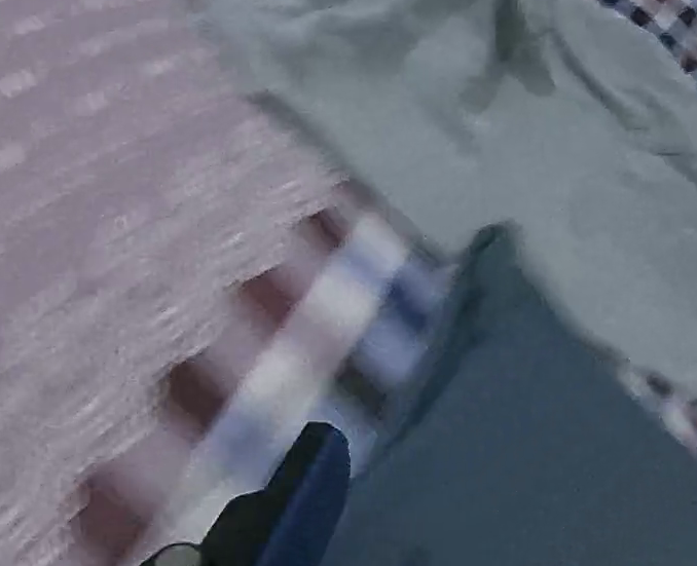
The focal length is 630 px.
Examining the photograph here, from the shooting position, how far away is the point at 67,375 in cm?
17.3

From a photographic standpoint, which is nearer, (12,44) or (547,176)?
(12,44)

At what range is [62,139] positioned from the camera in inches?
7.92

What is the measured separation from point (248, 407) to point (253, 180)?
0.302 feet

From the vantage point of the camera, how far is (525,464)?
0.258 metres

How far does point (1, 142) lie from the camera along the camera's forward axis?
7.29 inches

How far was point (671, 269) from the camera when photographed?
19.29 inches

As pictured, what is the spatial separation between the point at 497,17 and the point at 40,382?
40.0cm

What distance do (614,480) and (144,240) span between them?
0.242 meters

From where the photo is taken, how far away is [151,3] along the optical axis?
0.884 feet

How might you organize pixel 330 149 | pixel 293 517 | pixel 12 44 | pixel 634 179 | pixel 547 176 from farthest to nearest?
pixel 634 179 → pixel 547 176 → pixel 330 149 → pixel 12 44 → pixel 293 517

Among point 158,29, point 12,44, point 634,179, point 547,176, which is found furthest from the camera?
point 634,179

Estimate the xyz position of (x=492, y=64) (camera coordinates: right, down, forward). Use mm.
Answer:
(104, -167, 453)

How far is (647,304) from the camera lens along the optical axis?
45.4cm

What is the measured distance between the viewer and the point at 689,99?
1.931 feet

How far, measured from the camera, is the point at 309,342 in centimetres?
23.2

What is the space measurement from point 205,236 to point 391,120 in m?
0.173

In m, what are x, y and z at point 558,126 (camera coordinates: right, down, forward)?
(0.180, -0.138, 0.520)

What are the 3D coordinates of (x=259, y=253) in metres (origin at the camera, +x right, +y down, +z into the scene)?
(-0.034, -0.011, 0.236)

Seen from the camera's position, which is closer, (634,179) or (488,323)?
(488,323)

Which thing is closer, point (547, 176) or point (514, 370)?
point (514, 370)

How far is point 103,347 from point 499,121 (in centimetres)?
35.2

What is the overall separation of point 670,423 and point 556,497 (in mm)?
184
